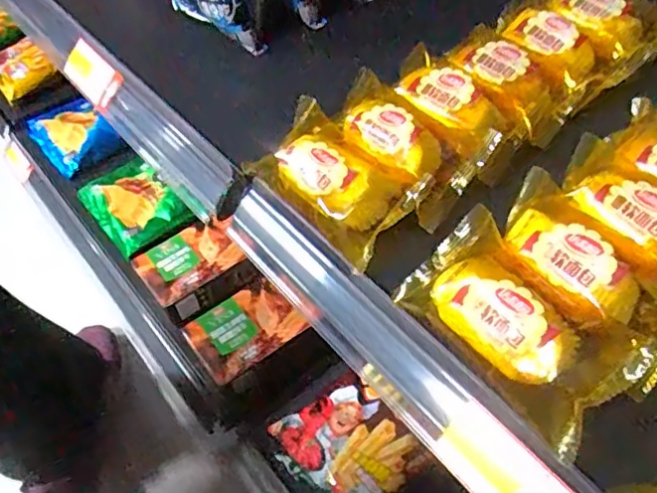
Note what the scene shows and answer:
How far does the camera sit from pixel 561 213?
34.3cm

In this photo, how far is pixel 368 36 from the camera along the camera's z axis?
58.8 centimetres

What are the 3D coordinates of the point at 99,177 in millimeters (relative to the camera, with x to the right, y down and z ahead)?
(-350, -106, 890)

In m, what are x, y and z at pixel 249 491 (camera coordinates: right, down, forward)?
(-0.090, 0.280, 0.669)

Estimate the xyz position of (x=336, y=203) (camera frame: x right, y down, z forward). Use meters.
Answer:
(0.005, -0.027, 0.362)

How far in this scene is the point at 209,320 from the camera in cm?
66.6

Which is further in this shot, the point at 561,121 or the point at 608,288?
the point at 561,121

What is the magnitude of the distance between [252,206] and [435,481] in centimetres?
32.8

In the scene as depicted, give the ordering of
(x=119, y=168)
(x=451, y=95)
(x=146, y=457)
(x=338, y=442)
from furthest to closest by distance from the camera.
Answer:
1. (x=119, y=168)
2. (x=146, y=457)
3. (x=338, y=442)
4. (x=451, y=95)

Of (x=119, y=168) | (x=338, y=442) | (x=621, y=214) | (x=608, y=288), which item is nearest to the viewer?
(x=608, y=288)

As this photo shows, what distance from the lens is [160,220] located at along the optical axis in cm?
79.6

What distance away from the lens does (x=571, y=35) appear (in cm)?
43.6

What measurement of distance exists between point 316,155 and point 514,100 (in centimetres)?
15.1

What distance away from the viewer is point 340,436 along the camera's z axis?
56.9 centimetres

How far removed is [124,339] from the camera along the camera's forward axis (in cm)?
83.4

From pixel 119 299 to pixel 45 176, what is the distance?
0.297m

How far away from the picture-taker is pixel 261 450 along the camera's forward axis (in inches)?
26.89

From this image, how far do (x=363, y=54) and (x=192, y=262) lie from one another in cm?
32.0

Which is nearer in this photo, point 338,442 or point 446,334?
point 446,334

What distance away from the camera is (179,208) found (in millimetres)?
801

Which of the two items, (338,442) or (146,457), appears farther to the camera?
(146,457)

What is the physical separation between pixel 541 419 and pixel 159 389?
58.0cm

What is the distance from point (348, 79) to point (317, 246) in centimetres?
28.1
